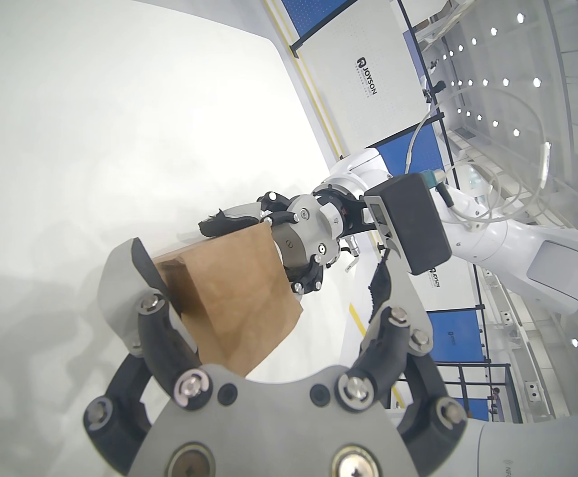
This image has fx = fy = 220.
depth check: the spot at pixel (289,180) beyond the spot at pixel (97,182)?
Yep
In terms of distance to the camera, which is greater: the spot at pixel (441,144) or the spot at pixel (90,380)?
Between the spot at pixel (441,144) and the spot at pixel (90,380), the object deeper in the scene is the spot at pixel (441,144).
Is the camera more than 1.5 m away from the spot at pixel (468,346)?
Yep
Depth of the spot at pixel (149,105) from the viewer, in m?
The distance between the camera and the spot at pixel (149,105) comes out to 0.193 m.
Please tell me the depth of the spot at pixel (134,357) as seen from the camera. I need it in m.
The distance from the camera to the spot at pixel (134,357) is 0.076 m.
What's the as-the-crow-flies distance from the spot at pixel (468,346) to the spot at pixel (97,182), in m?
Taking depth into account, the spot at pixel (468,346) and the spot at pixel (97,182) are 5.053 m apart.
